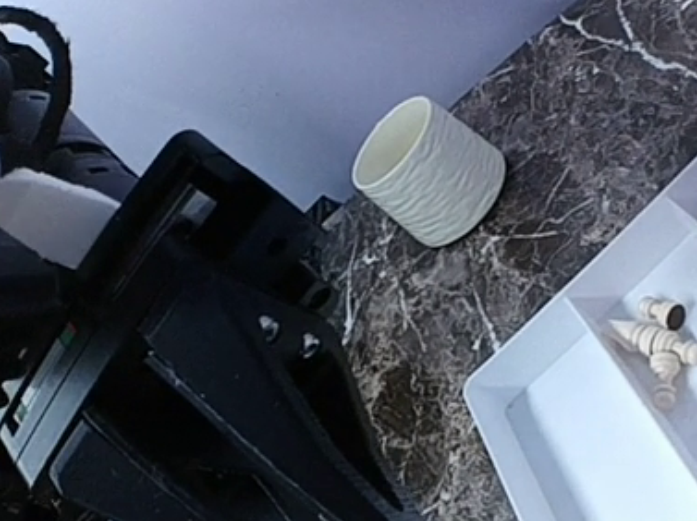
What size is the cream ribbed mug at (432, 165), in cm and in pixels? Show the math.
Actual span ≈ 9.3 cm
Opposite edges: (393, 219), (464, 124)
Span in pixels = √((464 - 393)² + (219 - 124)²) = 119 px
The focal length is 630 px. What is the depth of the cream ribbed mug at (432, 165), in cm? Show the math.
Depth = focal length · actual span / span in pixels = 630 · 9.3 / 119 = 49.2 cm
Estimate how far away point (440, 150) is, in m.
0.45
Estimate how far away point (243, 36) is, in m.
0.59
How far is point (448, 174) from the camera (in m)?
0.46
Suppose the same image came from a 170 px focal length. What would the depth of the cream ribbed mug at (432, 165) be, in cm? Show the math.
Depth = focal length · actual span / span in pixels = 170 · 9.3 / 119 = 13.3 cm
